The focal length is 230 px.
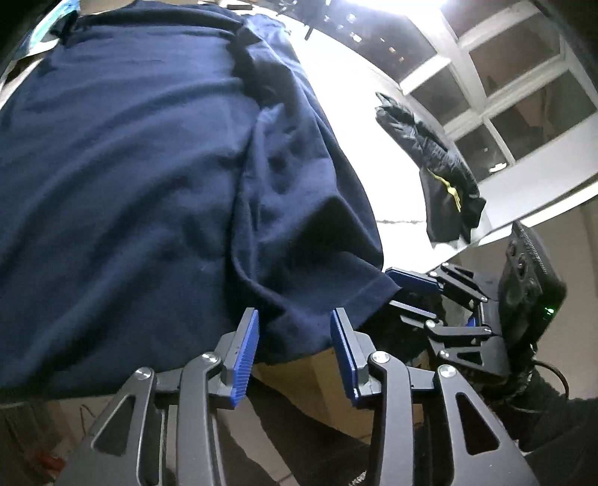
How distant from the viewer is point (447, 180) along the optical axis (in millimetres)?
384

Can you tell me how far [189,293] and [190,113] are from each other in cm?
14.5

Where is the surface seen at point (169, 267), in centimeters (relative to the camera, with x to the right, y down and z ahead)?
(-7.2, 0.8, 11.5)

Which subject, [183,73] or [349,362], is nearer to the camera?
[349,362]

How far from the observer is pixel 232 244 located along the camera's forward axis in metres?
0.139

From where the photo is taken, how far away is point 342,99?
1.066 feet

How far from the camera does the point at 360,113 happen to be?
34.3 centimetres

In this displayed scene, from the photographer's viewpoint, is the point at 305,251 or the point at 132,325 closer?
the point at 132,325

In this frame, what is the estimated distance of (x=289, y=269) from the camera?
150mm

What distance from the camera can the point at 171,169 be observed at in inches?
5.04

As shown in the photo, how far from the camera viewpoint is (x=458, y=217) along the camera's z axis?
377mm

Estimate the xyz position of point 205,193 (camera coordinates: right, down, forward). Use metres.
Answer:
(-0.060, -0.039, 0.139)

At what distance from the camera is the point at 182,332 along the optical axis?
0.356ft

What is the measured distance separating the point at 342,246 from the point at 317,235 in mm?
22

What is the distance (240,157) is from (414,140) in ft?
1.269

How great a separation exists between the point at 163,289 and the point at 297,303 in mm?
81

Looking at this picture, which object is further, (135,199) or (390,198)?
(390,198)
